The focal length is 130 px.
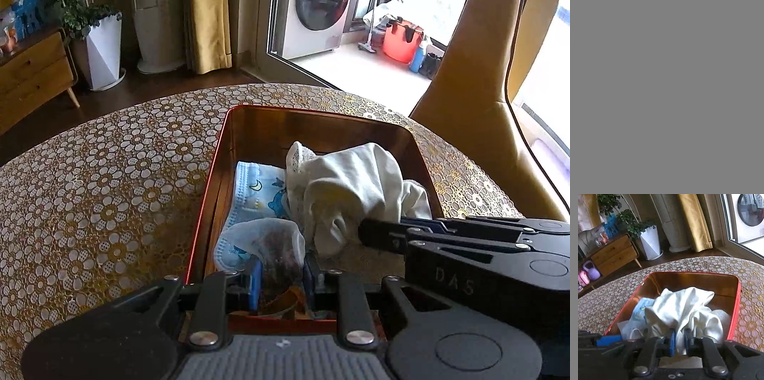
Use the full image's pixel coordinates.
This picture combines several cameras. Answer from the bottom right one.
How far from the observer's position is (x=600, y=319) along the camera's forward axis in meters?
0.340

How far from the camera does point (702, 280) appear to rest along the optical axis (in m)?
0.234

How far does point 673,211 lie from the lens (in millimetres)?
1254

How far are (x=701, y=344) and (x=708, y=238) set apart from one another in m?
1.406

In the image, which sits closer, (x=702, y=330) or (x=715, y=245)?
(x=702, y=330)

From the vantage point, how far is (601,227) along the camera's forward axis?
1.383m

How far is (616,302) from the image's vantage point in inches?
14.32

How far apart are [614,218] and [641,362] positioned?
178.4cm

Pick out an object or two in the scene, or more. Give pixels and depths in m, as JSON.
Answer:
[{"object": "white cloth", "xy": [683, 307], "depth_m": 0.145}]

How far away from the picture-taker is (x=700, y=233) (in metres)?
1.270

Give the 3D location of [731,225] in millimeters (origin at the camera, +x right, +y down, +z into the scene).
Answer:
(646, -692, 1223)

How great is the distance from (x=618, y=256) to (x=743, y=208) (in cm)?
151.9

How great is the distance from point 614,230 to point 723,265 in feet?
5.328

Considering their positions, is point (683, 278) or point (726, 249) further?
point (726, 249)

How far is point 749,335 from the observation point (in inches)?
6.73

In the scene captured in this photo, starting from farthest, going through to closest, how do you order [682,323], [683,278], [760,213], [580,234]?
[580,234] > [760,213] > [683,278] > [682,323]

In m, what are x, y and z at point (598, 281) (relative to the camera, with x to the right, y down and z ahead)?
(-0.950, -0.096, 1.542)

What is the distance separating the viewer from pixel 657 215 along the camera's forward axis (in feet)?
4.706
